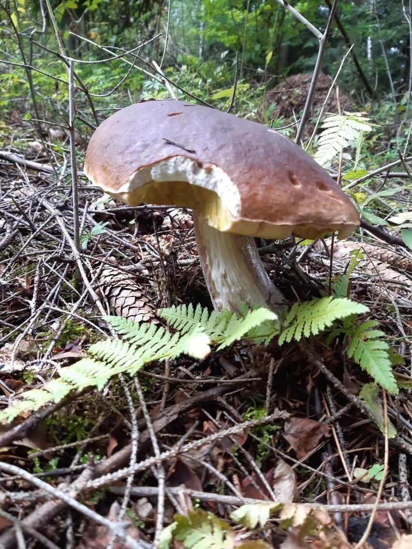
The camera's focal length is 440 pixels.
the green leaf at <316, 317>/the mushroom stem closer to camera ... The green leaf
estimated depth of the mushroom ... 246 mm
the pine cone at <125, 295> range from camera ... 371 mm
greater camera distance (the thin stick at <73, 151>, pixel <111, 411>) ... The thin stick at <73, 151>
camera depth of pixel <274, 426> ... 265 mm
